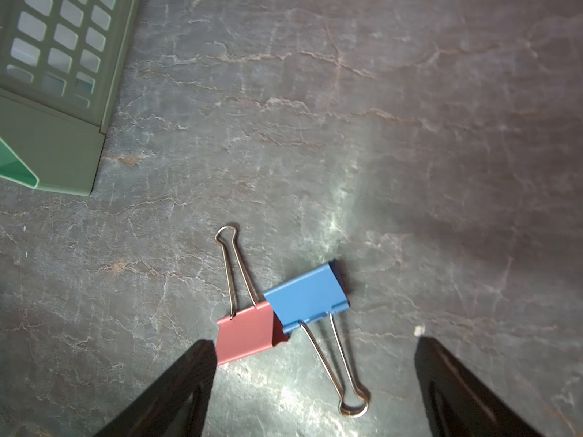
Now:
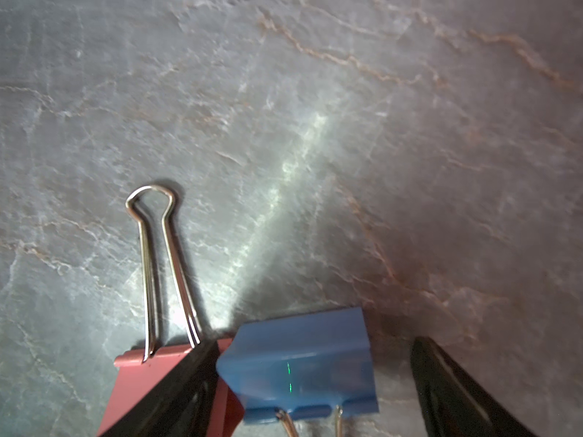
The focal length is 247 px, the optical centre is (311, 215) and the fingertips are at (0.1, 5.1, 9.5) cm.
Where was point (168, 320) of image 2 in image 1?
[240, 295]
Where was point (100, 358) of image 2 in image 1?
[209, 326]
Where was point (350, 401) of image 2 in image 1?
[335, 305]
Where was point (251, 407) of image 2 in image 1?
[286, 323]
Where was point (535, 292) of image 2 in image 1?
[425, 225]
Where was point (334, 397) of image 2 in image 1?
[327, 307]
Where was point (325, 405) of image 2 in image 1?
[323, 312]
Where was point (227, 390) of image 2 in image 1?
[272, 314]
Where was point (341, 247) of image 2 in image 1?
[318, 230]
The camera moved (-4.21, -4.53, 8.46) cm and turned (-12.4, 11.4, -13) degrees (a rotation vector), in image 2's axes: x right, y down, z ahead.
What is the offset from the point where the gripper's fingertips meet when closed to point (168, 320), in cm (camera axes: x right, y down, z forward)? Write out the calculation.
Match in image 1: (240, 295)
Lens distortion: small
Corrected for the turn = (240, 295) rotated by (12.4, -11.4, 13) degrees = (176, 219)
Disparity in y = 219 − 320 = -101 px
Pixels from centre = 219 − 215 = 4 px
Depth = (focal length × move down − pixels from centre × move ahead) / disparity = (247 × (-4.53) − 4 × 8.46) / (-101) = (-1118.91 − 33.84) / (-101) = -1152.75 / (-101) = 11.4 cm
Right of the camera ≈ -6.6 cm
Down from the camera ≈ 4.6 cm
Offset = (right, down, depth) − fingertips = (-6.6, 4.6, 11.4) − (0.1, 5.1, 9.5) = (-6.7, -0.5, 1.9) cm
Between the fingers? no
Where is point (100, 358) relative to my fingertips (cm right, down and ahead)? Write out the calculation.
Match in image 1: (209, 326)
Lens distortion: small
Corrected for the turn = (209, 326) rotated by (12.4, -11.4, 13) degrees = (136, 244)
Disparity in y = 244 − 358 = -114 px
Pixels from centre = 244 − 215 = 29 px
Depth = (focal length × move down − pixels from centre × move ahead) / disparity = (247 × (-4.53) − 29 × 8.46) / (-114) = (-1118.91 − 245.34) / (-114) = -1364.25 / (-114) = 12.0 cm
Right of the camera ≈ -10.3 cm
Down from the camera ≈ 6.6 cm
Offset = (right, down, depth) − fingertips = (-10.3, 6.6, 12.0) − (0.1, 5.1, 9.5) = (-10.4, 1.5, 2.5) cm
Between the fingers? no
